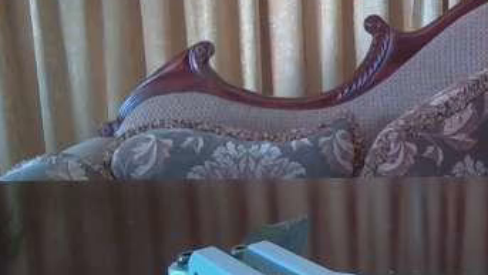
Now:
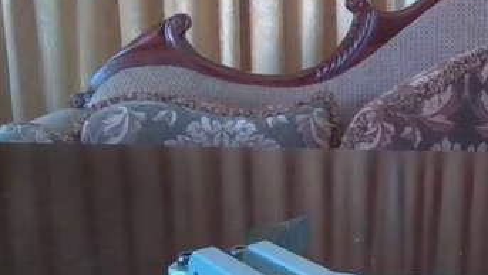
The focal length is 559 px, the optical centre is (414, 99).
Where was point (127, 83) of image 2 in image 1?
[154, 111]
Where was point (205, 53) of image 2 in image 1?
[228, 79]
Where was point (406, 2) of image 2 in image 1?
[423, 21]
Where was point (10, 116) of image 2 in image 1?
[43, 147]
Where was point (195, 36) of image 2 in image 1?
[218, 62]
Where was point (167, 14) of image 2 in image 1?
[190, 42]
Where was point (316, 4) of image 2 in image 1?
[335, 27]
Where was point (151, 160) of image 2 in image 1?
[188, 195]
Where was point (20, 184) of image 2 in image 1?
[67, 223]
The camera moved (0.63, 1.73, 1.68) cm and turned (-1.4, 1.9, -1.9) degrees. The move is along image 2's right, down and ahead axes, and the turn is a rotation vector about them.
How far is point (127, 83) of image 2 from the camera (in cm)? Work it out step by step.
Same point in image 1: (154, 111)
Lens distortion: small
Without the rotation = (154, 111) rotated by (1.4, -1.9, 1.9) degrees = (131, 88)
Shift in y = 88 - 83 = 5 px, too small to triangulate
Estimated depth ≈ 169.0 cm
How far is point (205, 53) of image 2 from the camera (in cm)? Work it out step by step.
Same point in image 1: (228, 79)
Lens distortion: small
Without the rotation = (228, 79) rotated by (1.4, -1.9, 1.9) degrees = (208, 58)
Shift in y = 58 - 53 = 5 px, too small to triangulate
Estimated depth ≈ 229.2 cm
